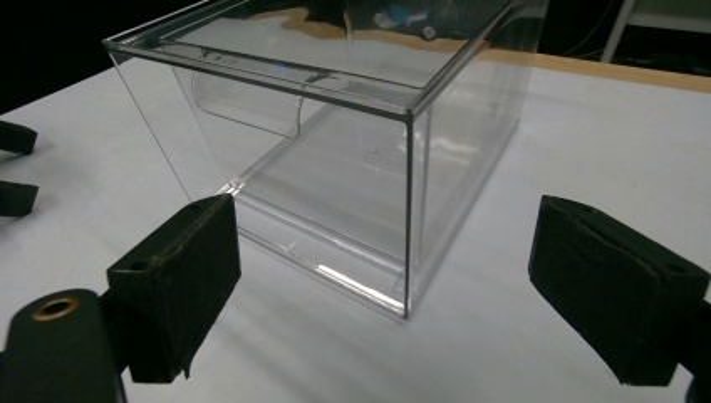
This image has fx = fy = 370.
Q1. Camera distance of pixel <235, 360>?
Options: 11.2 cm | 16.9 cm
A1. 16.9 cm

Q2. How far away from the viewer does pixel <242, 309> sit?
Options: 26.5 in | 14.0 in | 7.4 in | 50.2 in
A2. 7.4 in

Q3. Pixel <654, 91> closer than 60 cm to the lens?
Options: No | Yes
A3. Yes

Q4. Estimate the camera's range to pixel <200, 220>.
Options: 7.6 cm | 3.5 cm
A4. 7.6 cm

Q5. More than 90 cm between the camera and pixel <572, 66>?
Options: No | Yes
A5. No

